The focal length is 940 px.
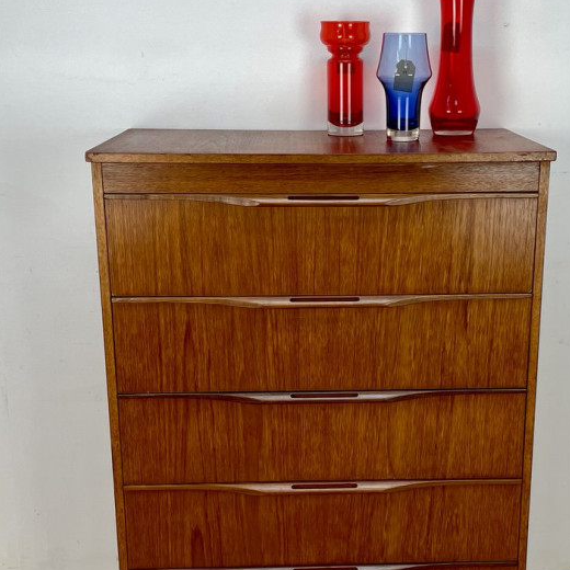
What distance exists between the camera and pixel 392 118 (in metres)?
2.03

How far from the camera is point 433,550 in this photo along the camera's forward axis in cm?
198

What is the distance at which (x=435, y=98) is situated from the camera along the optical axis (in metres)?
2.10

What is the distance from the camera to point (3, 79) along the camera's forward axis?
228 cm

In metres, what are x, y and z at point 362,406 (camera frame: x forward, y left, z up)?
(1.91, -0.16, -0.25)

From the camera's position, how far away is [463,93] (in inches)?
81.2

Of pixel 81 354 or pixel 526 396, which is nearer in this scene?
pixel 526 396

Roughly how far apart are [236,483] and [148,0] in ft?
3.72

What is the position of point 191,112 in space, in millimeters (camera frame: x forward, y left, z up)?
(2291, 224, 414)

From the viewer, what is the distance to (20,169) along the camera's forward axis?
2.32 metres

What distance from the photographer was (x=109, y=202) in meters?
1.83

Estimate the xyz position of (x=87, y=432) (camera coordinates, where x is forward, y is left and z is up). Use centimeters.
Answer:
(246, 52, -39)

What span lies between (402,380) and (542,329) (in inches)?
25.4

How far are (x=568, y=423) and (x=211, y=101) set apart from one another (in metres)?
1.24

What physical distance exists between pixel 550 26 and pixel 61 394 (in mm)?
1519

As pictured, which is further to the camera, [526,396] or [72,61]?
[72,61]

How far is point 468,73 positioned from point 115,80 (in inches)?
32.7

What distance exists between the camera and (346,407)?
191 centimetres

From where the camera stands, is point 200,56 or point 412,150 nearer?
point 412,150

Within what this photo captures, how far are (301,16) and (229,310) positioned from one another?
789mm

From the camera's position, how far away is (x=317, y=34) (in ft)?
7.37
